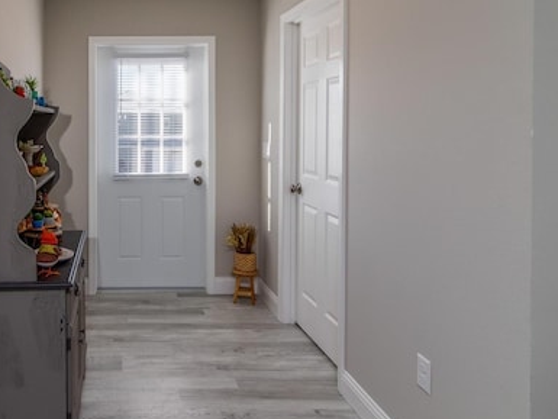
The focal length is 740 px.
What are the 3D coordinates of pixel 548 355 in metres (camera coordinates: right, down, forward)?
(0.70, 0.38, 2.01)

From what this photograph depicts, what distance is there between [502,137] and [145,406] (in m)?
2.07

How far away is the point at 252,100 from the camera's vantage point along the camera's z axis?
5.79m

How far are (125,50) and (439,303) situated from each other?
4069 mm

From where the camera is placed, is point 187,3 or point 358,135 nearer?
point 358,135

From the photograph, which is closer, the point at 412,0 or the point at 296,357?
the point at 412,0

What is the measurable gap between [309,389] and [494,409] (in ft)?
5.29

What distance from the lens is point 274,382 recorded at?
3.79 m

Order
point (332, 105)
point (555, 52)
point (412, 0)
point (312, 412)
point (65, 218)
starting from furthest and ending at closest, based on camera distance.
point (65, 218), point (332, 105), point (312, 412), point (412, 0), point (555, 52)

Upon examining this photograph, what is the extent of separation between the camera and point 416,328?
2.73 m

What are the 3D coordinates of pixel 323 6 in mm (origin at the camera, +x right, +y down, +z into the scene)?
(248, -1138, 4182)

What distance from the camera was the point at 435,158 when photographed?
257 cm

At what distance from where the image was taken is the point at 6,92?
2.45 metres

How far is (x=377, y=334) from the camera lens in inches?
124

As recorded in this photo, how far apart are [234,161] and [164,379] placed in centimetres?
242

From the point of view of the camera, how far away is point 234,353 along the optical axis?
4.28m

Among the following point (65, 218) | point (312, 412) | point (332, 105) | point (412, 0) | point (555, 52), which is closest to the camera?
point (555, 52)

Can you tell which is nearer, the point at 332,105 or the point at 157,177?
the point at 332,105

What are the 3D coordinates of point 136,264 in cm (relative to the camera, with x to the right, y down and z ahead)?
(-118, 46, 602)

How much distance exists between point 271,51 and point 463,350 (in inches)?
134

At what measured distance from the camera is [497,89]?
84.4 inches

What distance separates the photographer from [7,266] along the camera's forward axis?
8.17ft

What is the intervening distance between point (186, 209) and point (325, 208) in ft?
6.67
